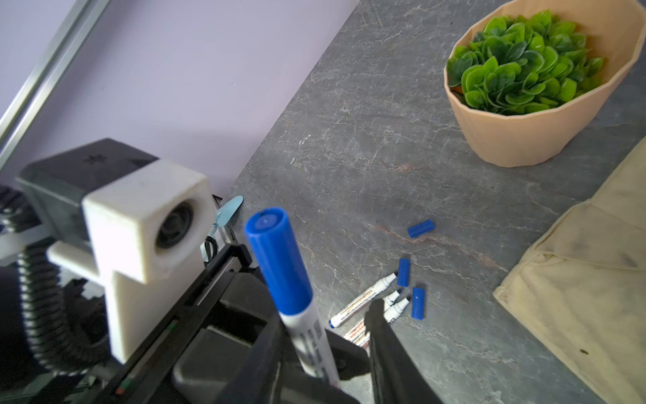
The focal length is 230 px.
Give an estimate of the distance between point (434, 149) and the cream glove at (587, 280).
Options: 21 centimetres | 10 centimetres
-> 21 centimetres
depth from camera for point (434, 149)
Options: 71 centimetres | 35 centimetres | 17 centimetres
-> 35 centimetres
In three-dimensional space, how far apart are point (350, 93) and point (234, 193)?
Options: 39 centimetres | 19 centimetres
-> 39 centimetres
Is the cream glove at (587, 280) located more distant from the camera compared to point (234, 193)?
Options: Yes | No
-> No
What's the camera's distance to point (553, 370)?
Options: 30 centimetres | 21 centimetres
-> 21 centimetres
